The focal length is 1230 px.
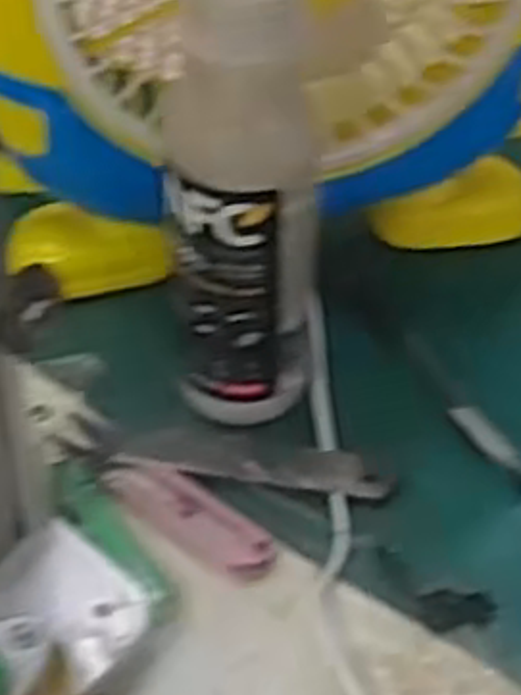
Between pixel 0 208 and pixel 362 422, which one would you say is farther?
pixel 0 208

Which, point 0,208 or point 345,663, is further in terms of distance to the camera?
point 0,208

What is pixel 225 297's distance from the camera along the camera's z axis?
0.427 m

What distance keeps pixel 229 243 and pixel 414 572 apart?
0.409 ft

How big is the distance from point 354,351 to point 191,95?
0.149 metres

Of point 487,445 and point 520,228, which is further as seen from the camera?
point 520,228

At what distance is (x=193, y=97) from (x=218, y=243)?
0.168ft

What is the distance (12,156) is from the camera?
1.580 ft

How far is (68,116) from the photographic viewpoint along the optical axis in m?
0.458

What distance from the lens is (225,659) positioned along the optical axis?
1.354 feet

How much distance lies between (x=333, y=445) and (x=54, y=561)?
4.44 inches

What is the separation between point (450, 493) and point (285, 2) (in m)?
0.188

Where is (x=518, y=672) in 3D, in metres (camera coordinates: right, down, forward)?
(0.079, 0.098, 0.402)

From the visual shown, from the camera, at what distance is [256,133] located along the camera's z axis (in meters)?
0.386

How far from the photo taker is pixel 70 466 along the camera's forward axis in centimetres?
45.1

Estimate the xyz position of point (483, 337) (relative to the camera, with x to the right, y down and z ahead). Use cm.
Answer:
(9.4, -0.5, 52.9)

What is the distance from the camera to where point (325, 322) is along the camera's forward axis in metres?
0.508

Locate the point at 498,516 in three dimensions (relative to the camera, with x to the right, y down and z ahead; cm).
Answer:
(8.3, 5.8, 44.6)

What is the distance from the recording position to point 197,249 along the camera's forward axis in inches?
16.40

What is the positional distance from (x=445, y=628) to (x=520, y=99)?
0.216 meters

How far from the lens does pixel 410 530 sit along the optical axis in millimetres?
442

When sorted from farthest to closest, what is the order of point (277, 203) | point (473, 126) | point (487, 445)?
point (473, 126), point (487, 445), point (277, 203)

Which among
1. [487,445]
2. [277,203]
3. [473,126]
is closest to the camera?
[277,203]
